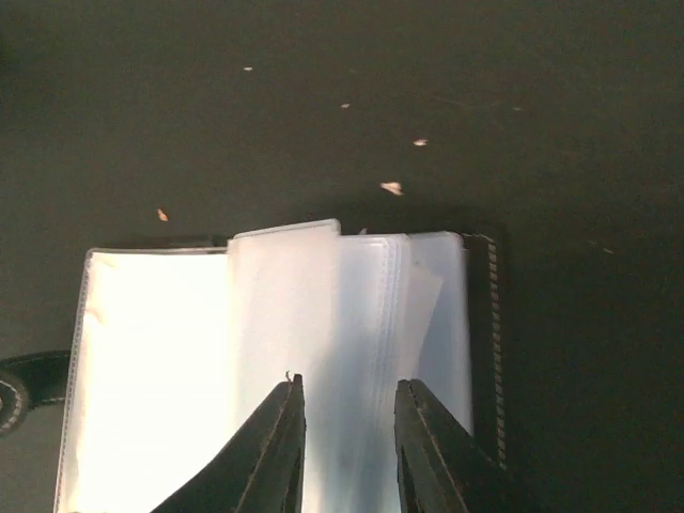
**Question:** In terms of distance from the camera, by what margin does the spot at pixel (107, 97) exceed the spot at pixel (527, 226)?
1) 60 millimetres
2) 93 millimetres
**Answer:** 1) 60 millimetres

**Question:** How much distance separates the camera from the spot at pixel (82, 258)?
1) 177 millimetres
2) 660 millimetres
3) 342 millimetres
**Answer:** 1) 177 millimetres

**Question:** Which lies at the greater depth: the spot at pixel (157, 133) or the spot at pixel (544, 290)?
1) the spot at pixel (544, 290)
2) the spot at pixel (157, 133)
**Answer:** 2) the spot at pixel (157, 133)

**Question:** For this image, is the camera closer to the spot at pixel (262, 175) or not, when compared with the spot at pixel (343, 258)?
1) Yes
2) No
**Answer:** 2) No

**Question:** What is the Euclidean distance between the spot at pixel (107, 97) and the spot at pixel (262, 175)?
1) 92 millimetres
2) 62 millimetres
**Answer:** 1) 92 millimetres

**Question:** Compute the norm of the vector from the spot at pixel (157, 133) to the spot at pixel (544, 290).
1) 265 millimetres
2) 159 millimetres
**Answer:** 2) 159 millimetres

